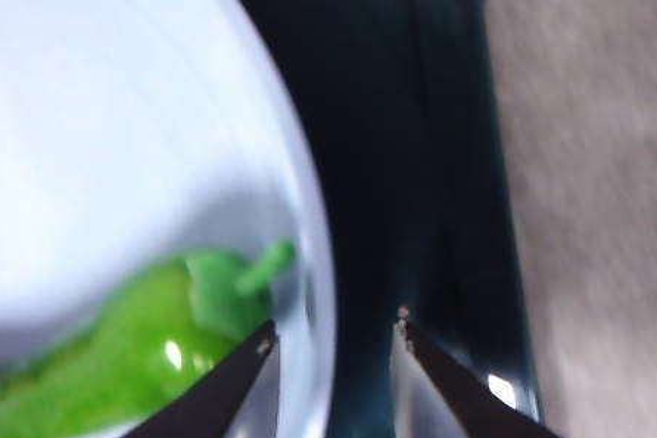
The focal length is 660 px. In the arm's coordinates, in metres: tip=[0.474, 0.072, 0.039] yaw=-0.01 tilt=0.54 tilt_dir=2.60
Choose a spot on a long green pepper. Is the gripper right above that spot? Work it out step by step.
Long green pepper: pixel (77, 375)
Spot straight below the gripper: (336, 338)
Gap right in the picture ~ -0.053 m
Gap up in the picture ~ -0.012 m
Picture right, in the arm's axes = (cos(yaw), sin(yaw)) = (cos(-0.01), sin(-0.01)) = (1.000, -0.010)
Picture up, in the arm's axes = (-sin(yaw), cos(yaw)) = (0.010, 1.000)
Move = gap right * picture right + gap up * picture up = -0.053 * (1.000, -0.010) + (-0.012) * (0.010, 1.000) = (-0.053, -0.011) m
New position = tip + move = (0.474, 0.072) + (-0.053, -0.011) = (0.421, 0.061) m
Length of the move = sqrt((-0.053)**2 + (-0.011)**2) = 0.054 m
Lined up (within 0.02 m)? 0.054 >= 0.02, so no
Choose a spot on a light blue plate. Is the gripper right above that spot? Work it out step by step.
Light blue plate: pixel (33, 80)
Spot straight below the gripper: (336, 338)
Gap right in the picture ~ -0.088 m
Gap up in the picture ~ 0.053 m
Picture right, in the arm's axes = (cos(yaw), sin(yaw)) = (cos(-0.01), sin(-0.01)) = (1.000, -0.010)
Picture up, in the arm's axes = (-sin(yaw), cos(yaw)) = (0.010, 1.000)
Move = gap right * picture right + gap up * picture up = -0.088 * (1.000, -0.010) + 0.053 * (0.010, 1.000) = (-0.087, 0.054) m
New position = tip + move = (0.474, 0.072) + (-0.087, 0.054) = (0.387, 0.126) m
Length of the move = sqrt((-0.087)**2 + 0.054**2) = 0.102 m
Lined up (within 0.02 m)? 0.102 >= 0.02, so no
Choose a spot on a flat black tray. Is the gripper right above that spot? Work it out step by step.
Flat black tray: pixel (429, 154)
Spot straight below the gripper: (336, 338)
Gap right in the picture ~ 0.014 m
Gap up in the picture ~ 0.037 m
Picture right, in the arm's axes = (cos(yaw), sin(yaw)) = (cos(-0.01), sin(-0.01)) = (1.000, -0.010)
Picture up, in the arm's axes = (-sin(yaw), cos(yaw)) = (0.010, 1.000)
Move = gap right * picture right + gap up * picture up = 0.014 * (1.000, -0.010) + 0.037 * (0.010, 1.000) = (0.014, 0.037) m
New position = tip + move = (0.474, 0.072) + (0.014, 0.037) = (0.488, 0.109) m
Length of the move = sqrt(0.014**2 + 0.037**2) = 0.040 m
Lined up (within 0.02 m)? 0.040 >= 0.02, so no
